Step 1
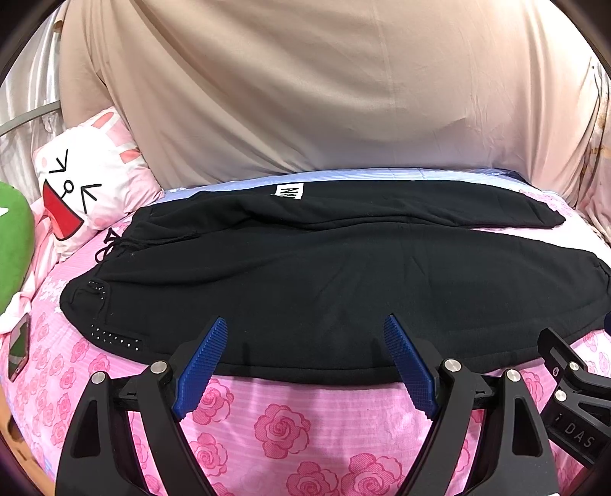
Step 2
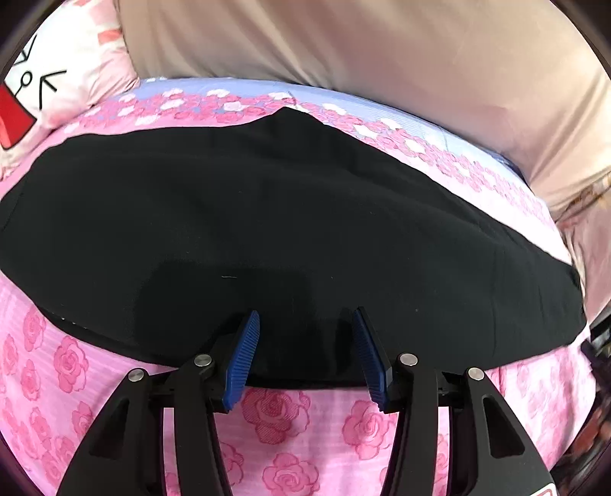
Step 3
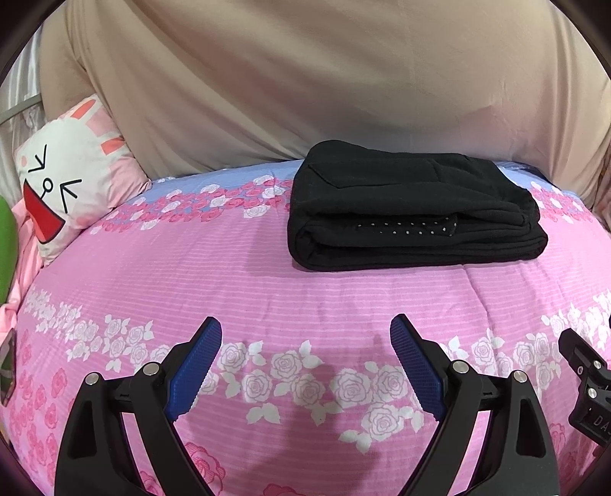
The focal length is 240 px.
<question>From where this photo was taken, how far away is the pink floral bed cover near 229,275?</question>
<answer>Somewhere near 22.0 centimetres.</answer>
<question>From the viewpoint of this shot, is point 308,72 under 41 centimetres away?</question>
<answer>Yes</answer>
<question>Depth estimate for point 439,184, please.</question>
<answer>It's roughly 18.3 centimetres from the lens.</answer>
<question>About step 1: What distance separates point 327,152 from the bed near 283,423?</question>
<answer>Somewhere around 47.7 centimetres.</answer>
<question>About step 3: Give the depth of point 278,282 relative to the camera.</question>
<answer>Point 278,282 sits about 20.7 centimetres away.</answer>
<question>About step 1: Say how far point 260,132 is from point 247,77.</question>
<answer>I'd say 12.9 centimetres.</answer>
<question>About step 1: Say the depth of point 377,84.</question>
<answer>Around 31.8 centimetres.</answer>
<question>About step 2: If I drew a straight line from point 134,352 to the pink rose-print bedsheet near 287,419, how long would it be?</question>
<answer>About 9.2 centimetres.</answer>
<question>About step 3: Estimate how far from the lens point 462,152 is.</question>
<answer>About 37.0 centimetres from the camera.</answer>
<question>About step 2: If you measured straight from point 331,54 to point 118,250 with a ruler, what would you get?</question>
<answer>Around 41.7 centimetres, point to point.</answer>
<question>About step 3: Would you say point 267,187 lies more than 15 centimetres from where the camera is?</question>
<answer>Yes</answer>
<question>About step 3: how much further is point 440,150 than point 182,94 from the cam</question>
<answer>Point 440,150 is farther by 5.4 centimetres.</answer>
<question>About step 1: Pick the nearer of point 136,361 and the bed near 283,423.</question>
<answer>The closer one is the bed near 283,423.</answer>
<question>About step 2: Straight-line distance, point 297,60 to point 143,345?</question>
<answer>Around 46.3 centimetres, point to point.</answer>
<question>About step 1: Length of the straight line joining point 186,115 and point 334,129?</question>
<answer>roughly 33.5 centimetres</answer>
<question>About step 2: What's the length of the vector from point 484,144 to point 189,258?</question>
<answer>Close to 65.1 centimetres.</answer>
